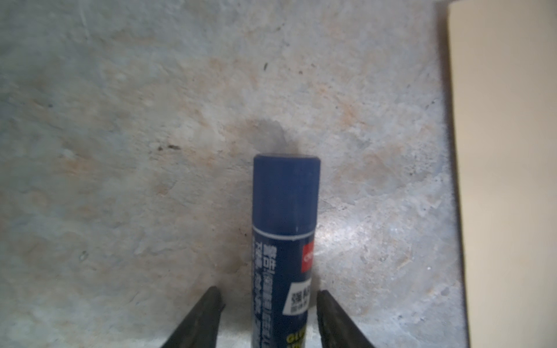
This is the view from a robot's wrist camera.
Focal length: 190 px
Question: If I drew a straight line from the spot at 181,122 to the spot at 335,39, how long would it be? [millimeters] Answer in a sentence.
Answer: The distance separating the spot at 181,122 and the spot at 335,39 is roughly 71 mm.

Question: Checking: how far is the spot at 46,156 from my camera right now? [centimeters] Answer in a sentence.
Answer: From where the picture was taken, the spot at 46,156 is about 7.8 cm away.

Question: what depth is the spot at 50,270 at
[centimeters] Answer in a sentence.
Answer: From where the picture was taken, the spot at 50,270 is about 8.7 cm away.

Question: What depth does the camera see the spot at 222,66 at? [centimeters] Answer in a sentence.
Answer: Along the camera's viewing axis, the spot at 222,66 is 7.8 cm out.

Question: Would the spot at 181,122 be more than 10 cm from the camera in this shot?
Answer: no

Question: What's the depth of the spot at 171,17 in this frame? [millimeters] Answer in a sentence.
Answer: The z-distance from the camera to the spot at 171,17 is 73 mm.

